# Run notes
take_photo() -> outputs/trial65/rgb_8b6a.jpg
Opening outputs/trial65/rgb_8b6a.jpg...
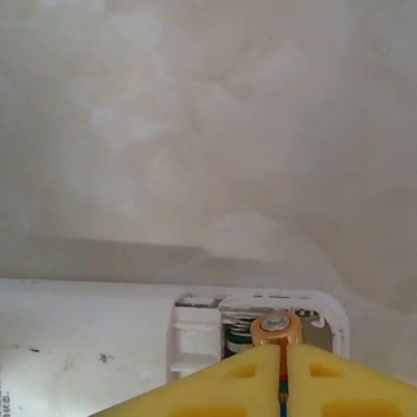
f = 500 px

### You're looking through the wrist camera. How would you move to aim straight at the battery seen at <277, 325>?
Left 0.001 m / up 0.002 m.

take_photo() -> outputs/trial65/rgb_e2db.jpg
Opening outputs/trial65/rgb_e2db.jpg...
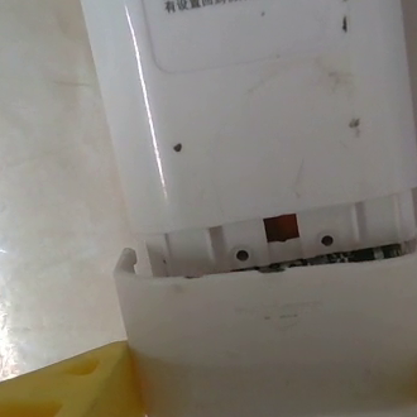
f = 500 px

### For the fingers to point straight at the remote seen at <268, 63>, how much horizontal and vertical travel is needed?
Left 0.003 m / up 0.055 m.

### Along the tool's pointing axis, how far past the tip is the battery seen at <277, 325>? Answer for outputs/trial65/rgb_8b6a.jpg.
About 0.010 m.

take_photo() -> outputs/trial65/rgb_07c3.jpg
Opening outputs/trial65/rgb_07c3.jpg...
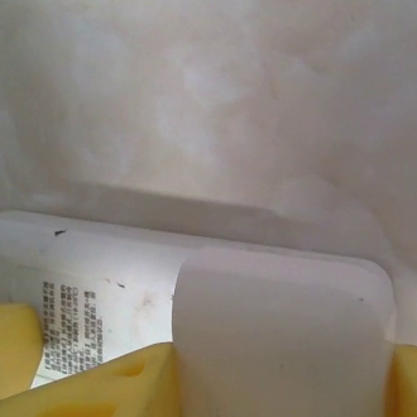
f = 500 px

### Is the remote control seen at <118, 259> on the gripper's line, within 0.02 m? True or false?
False.

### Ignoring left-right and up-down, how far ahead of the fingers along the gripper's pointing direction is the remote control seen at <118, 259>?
About 0.038 m.

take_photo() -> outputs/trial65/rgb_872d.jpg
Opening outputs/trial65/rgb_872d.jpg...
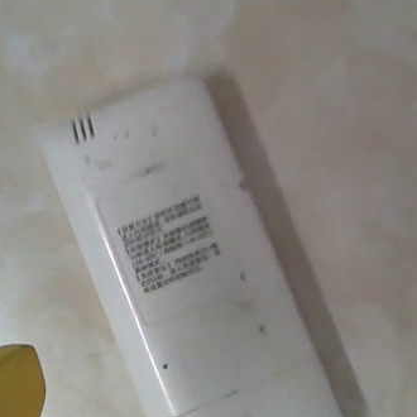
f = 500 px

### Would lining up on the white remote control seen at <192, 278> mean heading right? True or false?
False.

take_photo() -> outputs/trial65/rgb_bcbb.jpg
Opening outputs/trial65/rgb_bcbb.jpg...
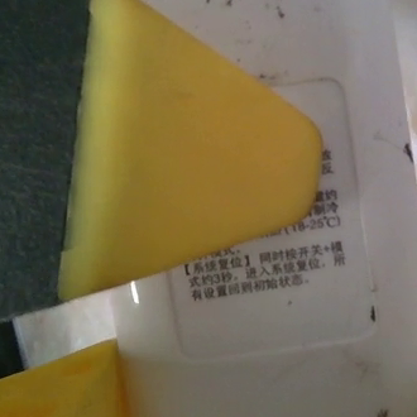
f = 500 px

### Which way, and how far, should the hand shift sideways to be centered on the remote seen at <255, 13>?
Left 0.005 m.

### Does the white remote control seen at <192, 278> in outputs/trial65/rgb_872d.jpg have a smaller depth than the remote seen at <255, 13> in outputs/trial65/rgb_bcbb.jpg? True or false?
False.

